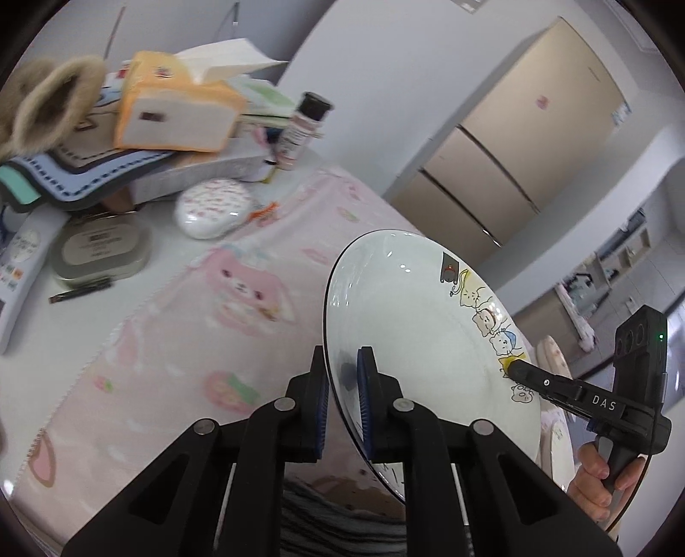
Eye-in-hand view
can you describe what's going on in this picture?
a black gripper is up close to a shiny white piece of dishware with little cartoon characters on it, over a table with a pink patterned cover. there's some clutter on the left side of the table, including a tissue pack and a small bottle. a hand is holding another black device on the right, with cabinets in the background.
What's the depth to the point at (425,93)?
Approximately 1080 mm.
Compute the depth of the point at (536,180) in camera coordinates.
Approximately 787 mm.
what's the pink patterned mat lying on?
a white tabletop
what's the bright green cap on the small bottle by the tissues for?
the cap is black, not green
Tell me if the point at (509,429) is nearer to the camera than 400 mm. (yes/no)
Yes.
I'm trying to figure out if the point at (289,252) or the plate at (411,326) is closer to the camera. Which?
The plate at (411,326).
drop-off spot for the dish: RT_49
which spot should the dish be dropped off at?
RT_49
